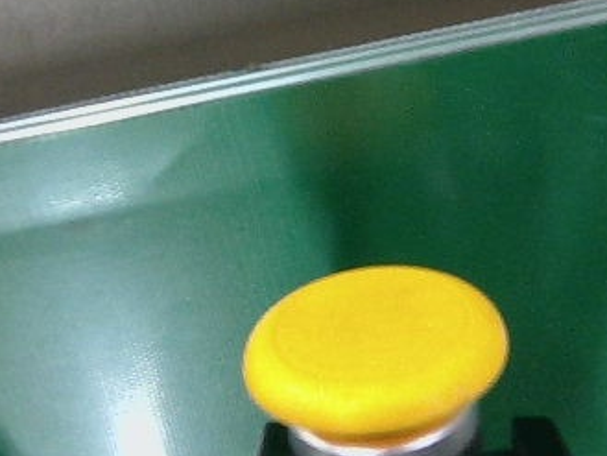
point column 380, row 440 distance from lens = 0.133 m
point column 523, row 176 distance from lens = 0.164 m
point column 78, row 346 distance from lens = 0.184 m
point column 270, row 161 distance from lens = 0.167 m
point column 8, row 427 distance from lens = 0.192 m
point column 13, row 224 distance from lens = 0.175 m
